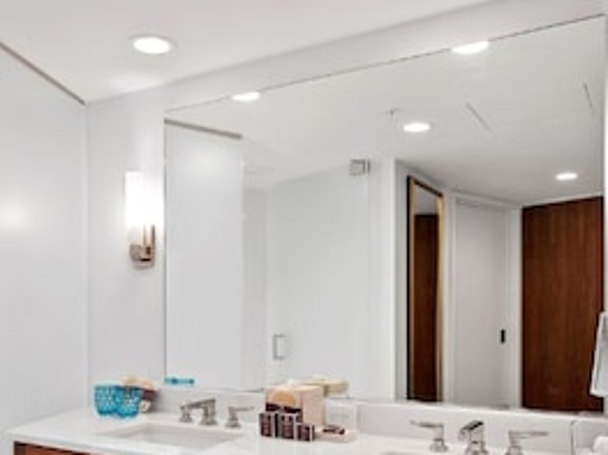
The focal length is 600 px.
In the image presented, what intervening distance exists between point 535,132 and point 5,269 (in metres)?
1.75

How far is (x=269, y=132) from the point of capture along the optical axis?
7.51ft

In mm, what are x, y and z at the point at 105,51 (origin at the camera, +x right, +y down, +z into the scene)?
(-692, -587, 2205)

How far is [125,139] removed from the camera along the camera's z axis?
2542 millimetres

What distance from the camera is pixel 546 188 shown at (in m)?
1.80

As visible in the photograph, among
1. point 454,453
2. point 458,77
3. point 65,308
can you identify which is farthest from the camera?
point 65,308

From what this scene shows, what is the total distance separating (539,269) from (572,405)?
40 centimetres

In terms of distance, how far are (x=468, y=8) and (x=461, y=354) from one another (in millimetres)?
1046

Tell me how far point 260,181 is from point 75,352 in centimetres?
103

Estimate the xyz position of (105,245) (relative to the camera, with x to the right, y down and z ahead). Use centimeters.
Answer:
(-83, 9, 251)

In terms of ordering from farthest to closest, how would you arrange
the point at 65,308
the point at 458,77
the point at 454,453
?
the point at 65,308 > the point at 458,77 > the point at 454,453

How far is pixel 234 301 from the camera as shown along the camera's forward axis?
7.48 ft

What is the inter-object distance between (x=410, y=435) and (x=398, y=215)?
2.33 feet

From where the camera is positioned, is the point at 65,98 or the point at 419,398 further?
the point at 65,98

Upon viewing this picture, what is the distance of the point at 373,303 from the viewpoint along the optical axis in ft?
6.47

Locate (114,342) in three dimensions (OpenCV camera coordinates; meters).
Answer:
(-0.79, 0.49, 2.44)

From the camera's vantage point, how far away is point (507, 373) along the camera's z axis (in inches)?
69.1

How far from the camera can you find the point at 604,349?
1526 millimetres

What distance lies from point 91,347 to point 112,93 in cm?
105

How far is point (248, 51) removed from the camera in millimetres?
2241

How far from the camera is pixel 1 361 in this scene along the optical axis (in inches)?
77.2

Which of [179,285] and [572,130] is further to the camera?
[179,285]

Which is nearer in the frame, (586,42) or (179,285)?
(586,42)
